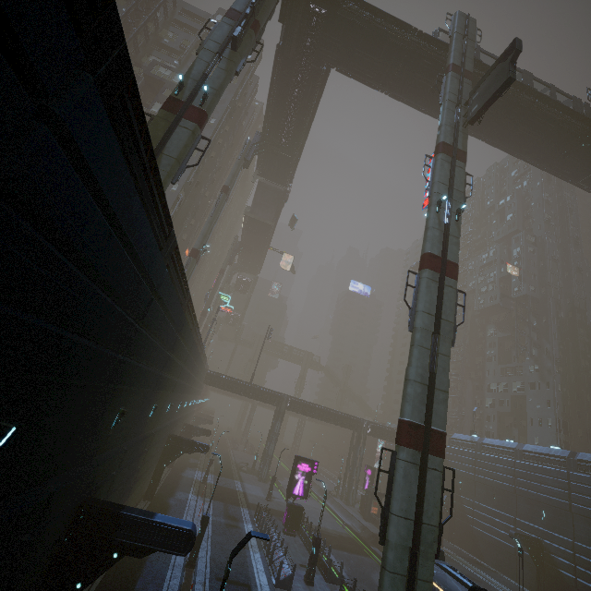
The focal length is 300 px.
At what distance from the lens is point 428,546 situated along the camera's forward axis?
38.3 ft

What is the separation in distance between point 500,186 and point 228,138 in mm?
71847

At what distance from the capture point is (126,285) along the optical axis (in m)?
6.66

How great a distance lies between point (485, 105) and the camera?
1900 cm

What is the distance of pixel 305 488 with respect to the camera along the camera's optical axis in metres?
27.0

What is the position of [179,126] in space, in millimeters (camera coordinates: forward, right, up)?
(15102, -5923, 8613)

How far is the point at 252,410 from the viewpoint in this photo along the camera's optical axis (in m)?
76.6

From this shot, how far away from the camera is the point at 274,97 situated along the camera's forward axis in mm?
34156

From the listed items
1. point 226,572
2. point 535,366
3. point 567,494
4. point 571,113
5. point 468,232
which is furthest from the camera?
point 468,232

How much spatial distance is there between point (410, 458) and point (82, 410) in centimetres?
1218

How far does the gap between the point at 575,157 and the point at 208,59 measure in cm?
3700

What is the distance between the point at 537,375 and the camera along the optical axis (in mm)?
51500

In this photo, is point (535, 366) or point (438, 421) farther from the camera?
point (535, 366)

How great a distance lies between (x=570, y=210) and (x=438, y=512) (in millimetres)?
80160

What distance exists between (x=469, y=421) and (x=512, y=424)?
799cm

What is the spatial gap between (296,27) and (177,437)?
3797 cm

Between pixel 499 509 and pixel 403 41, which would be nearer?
pixel 403 41

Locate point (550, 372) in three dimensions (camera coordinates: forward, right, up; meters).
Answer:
(49.59, 42.85, -12.94)

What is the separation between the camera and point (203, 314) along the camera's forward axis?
53.6m

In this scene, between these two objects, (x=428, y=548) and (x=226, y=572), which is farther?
(x=428, y=548)

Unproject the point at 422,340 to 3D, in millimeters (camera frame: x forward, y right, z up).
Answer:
(14664, 6301, -2223)

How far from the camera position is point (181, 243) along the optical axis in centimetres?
4609

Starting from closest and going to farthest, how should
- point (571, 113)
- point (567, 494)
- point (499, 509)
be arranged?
1. point (571, 113)
2. point (567, 494)
3. point (499, 509)
